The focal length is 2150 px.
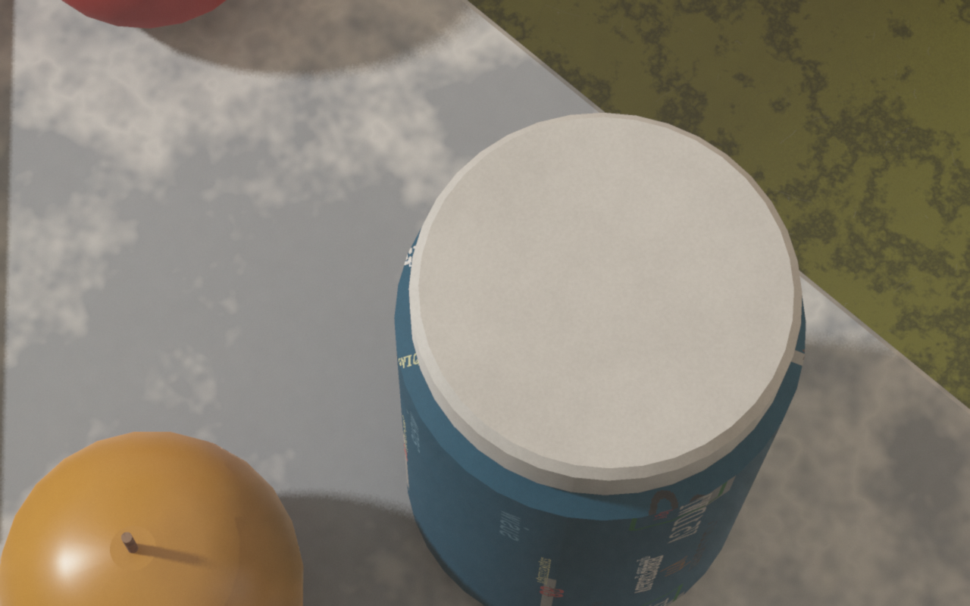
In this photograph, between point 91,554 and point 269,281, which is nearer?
point 91,554

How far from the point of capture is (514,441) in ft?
1.424

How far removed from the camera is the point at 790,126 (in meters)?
1.569

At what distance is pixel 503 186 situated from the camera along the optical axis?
0.454 m

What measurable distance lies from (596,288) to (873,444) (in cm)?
16.3

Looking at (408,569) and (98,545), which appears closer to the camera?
(98,545)

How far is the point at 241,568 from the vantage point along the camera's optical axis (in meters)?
0.504

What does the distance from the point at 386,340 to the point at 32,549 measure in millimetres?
125

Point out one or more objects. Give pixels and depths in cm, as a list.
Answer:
- jar (592, 361): 44.0 cm

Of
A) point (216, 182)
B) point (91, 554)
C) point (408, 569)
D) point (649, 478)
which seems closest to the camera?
point (649, 478)

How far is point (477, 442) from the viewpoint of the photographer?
0.443m

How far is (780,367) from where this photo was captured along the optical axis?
1.447 ft

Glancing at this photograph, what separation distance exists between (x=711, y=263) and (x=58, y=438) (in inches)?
8.36

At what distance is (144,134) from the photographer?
61.0cm

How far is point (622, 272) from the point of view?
0.447m

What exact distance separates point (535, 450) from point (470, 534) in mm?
71

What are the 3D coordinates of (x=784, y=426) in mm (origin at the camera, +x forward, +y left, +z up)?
(582, -81, -33)

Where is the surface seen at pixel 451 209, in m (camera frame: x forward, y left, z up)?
(0.452, 0.007, 0.020)
